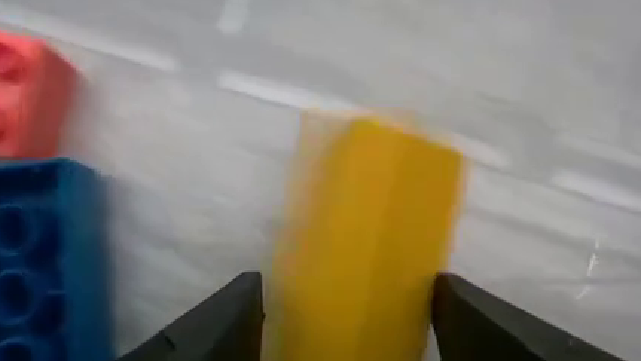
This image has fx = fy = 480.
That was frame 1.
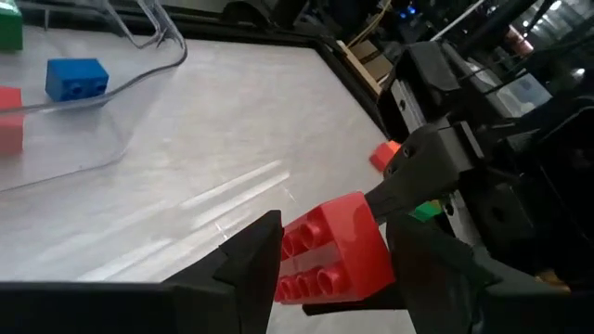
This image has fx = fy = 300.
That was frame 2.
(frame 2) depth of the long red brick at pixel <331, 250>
98 mm
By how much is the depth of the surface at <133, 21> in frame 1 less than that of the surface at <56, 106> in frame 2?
75 mm
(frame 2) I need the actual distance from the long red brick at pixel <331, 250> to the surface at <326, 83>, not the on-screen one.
478 mm
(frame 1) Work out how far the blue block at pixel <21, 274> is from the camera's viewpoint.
109 mm
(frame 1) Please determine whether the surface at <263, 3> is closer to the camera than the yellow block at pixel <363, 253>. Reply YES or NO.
NO
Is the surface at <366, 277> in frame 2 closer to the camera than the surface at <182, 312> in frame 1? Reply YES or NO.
YES
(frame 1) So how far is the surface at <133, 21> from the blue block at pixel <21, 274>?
79 mm
